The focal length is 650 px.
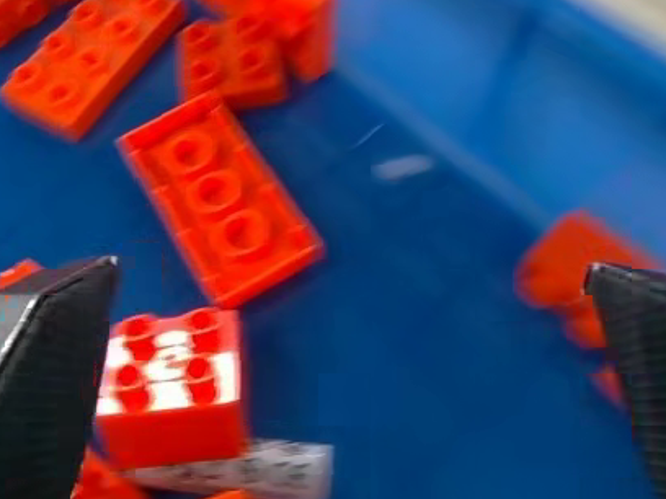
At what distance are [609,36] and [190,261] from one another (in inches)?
4.33

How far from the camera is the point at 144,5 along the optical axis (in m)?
0.202

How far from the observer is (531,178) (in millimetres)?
173

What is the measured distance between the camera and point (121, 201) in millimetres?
178

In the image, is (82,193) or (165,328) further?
(82,193)

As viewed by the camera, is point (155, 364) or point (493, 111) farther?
point (493, 111)

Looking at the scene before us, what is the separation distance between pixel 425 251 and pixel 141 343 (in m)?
0.075

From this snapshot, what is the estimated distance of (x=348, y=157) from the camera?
18.1cm

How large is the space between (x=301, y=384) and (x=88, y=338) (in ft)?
0.258

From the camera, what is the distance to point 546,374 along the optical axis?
15.6cm

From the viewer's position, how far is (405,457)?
147 mm

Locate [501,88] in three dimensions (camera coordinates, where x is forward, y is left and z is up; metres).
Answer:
(0.172, -0.043, 0.042)

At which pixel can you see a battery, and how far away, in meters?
[234,470], 0.143 meters

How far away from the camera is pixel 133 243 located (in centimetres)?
17.2

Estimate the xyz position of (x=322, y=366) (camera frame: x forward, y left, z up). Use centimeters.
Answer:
(15.6, 0.3, -2.8)

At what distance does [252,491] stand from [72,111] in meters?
0.120

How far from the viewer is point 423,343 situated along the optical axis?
0.521ft
